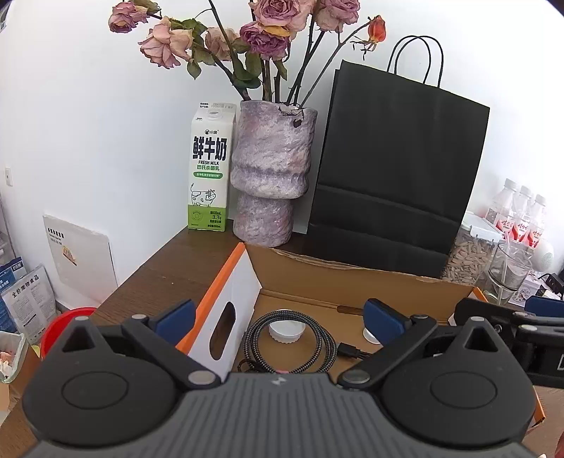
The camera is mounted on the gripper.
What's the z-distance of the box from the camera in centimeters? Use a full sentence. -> As far as I can tell, the box is 30.3 cm from the camera.
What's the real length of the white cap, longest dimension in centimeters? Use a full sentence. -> The object referred to as the white cap is roughly 3.7 cm long.
